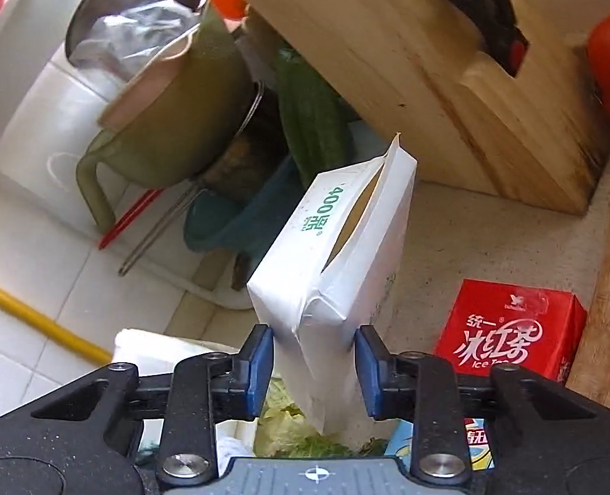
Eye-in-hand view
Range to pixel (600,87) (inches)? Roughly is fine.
Depth: 7 inches.

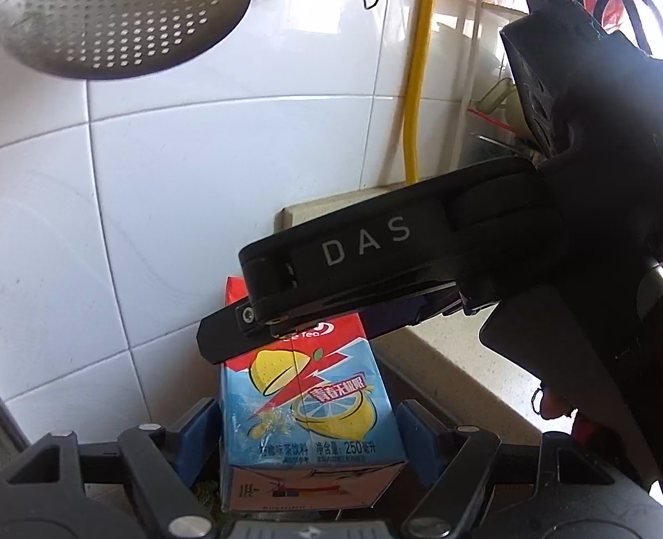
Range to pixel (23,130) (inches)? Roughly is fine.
Depth: 9 inches.

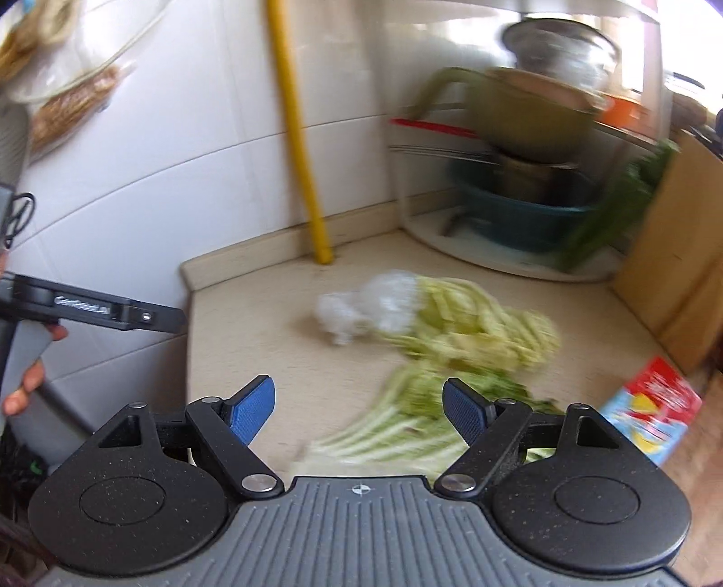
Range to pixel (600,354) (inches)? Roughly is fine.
Depth: 11 inches.

